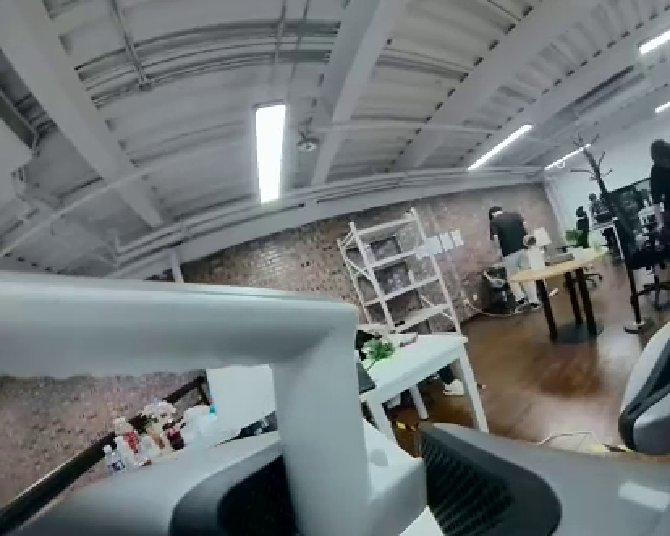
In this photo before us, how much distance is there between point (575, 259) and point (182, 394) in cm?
390.1

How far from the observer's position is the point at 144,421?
1.075 metres

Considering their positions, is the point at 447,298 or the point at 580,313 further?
the point at 447,298

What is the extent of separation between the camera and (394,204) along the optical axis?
159.35 inches

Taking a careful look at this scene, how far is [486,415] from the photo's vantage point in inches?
53.62

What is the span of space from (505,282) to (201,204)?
4928 mm

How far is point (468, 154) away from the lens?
4.400 metres

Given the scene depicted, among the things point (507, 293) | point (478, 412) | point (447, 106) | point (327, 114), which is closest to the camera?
point (478, 412)

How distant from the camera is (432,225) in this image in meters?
4.162

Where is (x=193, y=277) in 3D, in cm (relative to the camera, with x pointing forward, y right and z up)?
(297.0, -182.6, -8.2)

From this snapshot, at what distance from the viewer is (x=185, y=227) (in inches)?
102.71

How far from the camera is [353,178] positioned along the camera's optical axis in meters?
3.311

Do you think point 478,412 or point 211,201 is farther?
point 211,201

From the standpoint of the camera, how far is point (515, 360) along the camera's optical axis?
1.897 metres

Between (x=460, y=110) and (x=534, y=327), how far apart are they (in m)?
2.829

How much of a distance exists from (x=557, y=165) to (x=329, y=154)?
5.732 m

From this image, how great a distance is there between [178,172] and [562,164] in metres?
7.341

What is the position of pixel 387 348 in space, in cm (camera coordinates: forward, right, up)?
(133.6, 30.3, -46.7)

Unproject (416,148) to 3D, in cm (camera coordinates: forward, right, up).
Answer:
(342.0, 117.2, 182.1)

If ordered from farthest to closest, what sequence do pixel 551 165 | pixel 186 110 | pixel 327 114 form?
1. pixel 551 165
2. pixel 327 114
3. pixel 186 110

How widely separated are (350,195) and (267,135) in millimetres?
2300

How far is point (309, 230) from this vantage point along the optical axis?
11.611 feet

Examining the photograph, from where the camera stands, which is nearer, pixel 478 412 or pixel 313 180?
pixel 478 412
